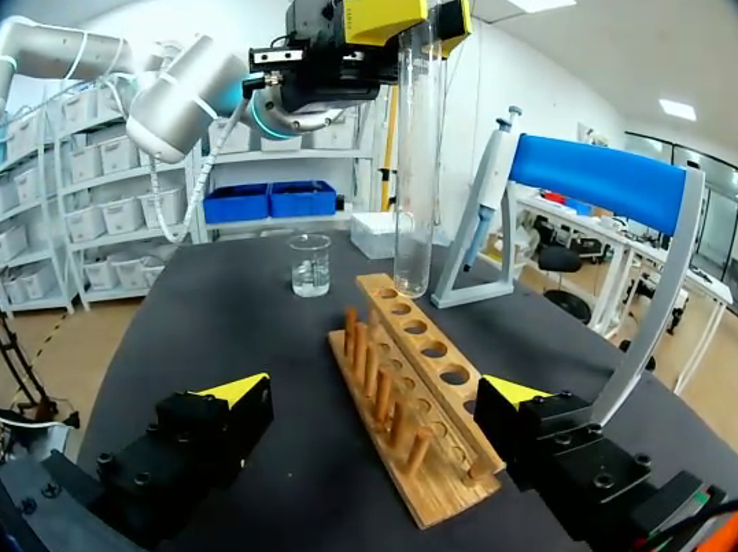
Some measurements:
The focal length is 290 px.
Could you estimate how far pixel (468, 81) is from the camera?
Pixel (468, 81) sits about 226.4 cm away.
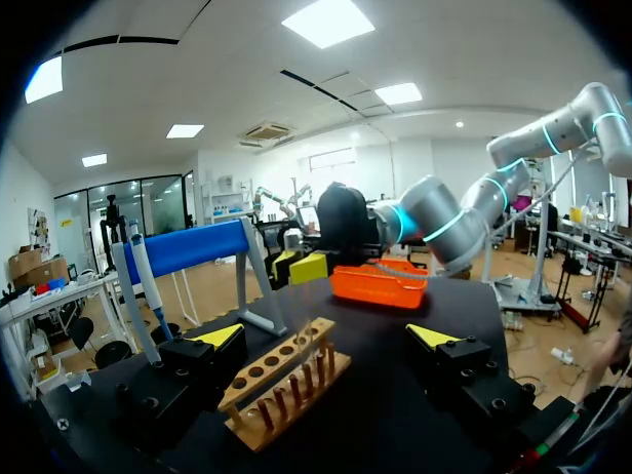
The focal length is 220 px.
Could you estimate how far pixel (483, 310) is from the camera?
Pixel (483, 310) sits about 42.8 cm away.
